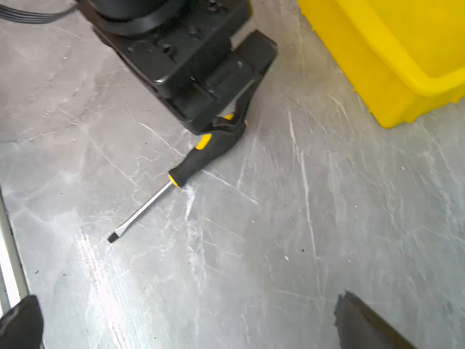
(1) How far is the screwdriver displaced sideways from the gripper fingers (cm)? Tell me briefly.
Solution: Something like 1.2cm to the right.
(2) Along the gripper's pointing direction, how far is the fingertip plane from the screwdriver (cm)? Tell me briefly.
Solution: I'd say 17.0cm.
